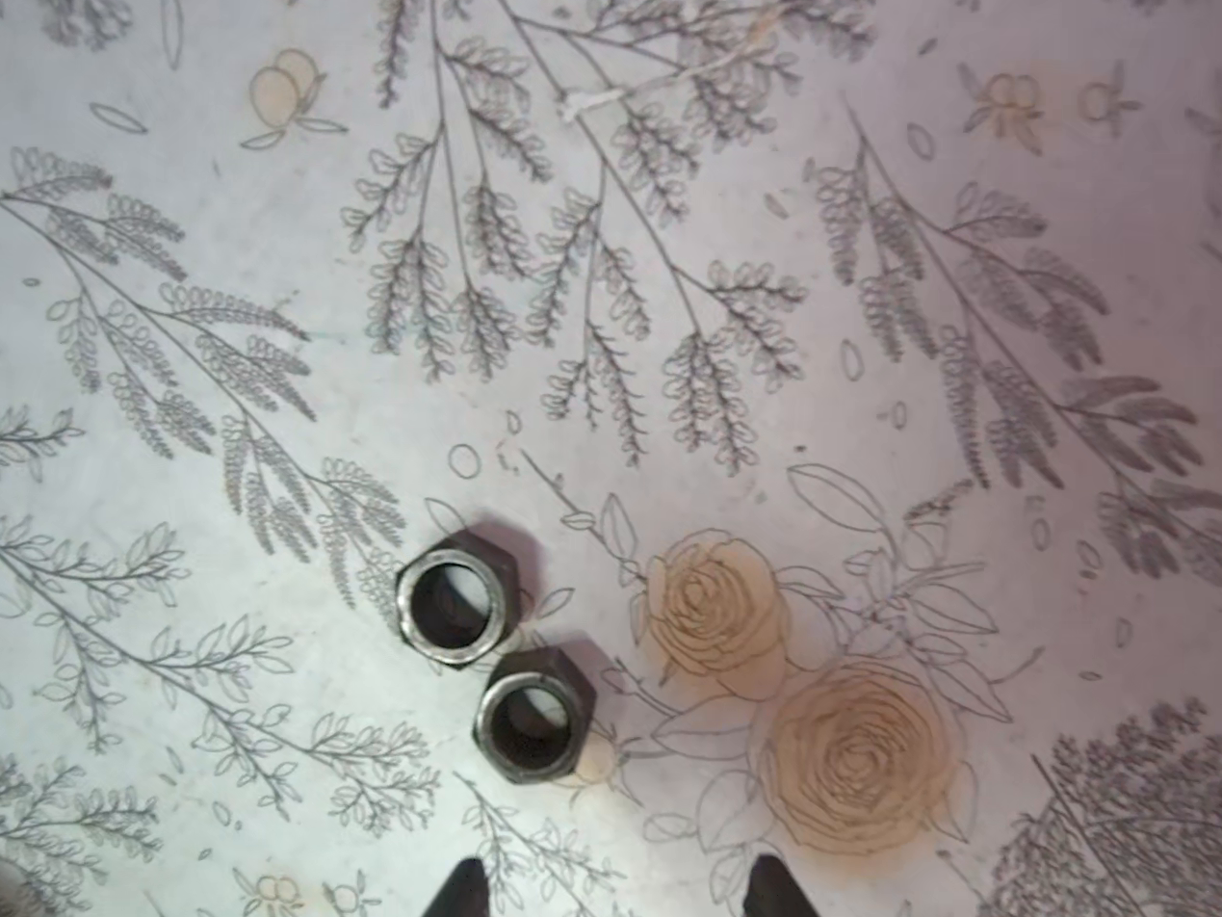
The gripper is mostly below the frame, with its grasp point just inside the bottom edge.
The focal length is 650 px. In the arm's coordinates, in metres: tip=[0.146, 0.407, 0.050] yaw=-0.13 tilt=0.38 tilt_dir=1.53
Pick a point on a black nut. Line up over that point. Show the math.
Black nut: pixel (536, 698)
Going straight down, the gripper lands at: (618, 776)
Gap right in the picture ≈ -0.016 m
Gap up in the picture ≈ 0.016 m
Picture right, in the arm's axes = (cos(yaw), sin(yaw)) = (cos(-0.13), sin(-0.13)) = (0.992, -0.130)
Picture up, in the arm's axes = (-sin(yaw), cos(yaw)) = (0.130, 0.992)
Move = gap right × picture right + gap up × picture up = -0.016 × (0.992, -0.130) + 0.016 × (0.130, 0.992) = (-0.014, 0.018) m
New position = tip + move = (0.146, 0.407) + (-0.014, 0.018) = (0.132, 0.425) m
Length of the move = √((-0.014)² + 0.018²) = 0.023 m
Lined up before the move (within 0.02 m)? 0.023 ≥ 0.02, so no
